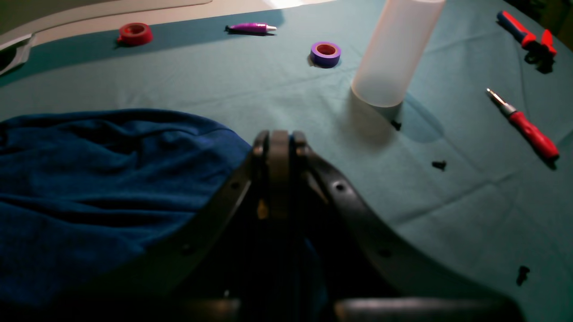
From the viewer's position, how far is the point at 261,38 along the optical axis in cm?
44.9

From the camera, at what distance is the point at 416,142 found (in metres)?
0.321

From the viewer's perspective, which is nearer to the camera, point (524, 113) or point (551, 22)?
point (524, 113)

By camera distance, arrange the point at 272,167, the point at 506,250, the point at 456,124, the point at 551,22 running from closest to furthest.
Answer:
the point at 272,167
the point at 506,250
the point at 456,124
the point at 551,22

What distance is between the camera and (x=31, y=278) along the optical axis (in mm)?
188

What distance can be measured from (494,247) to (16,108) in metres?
0.587

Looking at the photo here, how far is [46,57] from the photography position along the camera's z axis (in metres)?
0.377

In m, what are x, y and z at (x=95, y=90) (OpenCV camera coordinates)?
(-0.269, -0.101, 0.341)

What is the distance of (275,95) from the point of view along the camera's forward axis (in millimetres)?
358

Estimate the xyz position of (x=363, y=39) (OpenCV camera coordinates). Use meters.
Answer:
(0.148, -0.238, 0.474)

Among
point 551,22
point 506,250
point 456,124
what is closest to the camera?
point 506,250

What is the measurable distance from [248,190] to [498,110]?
18.00 inches

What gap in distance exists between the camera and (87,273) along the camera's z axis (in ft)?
0.629

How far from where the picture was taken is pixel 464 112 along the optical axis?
1.199 feet

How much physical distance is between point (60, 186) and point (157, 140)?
0.330ft

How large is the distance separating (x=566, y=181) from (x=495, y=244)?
0.532ft

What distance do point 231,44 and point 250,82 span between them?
0.375ft

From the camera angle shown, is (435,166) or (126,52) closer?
(435,166)

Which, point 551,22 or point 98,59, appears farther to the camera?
point 551,22

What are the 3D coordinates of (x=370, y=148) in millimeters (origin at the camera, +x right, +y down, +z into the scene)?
(105, -17, 309)

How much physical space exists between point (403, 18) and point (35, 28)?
602mm

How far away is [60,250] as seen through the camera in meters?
0.198

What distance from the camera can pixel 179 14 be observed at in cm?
48.0
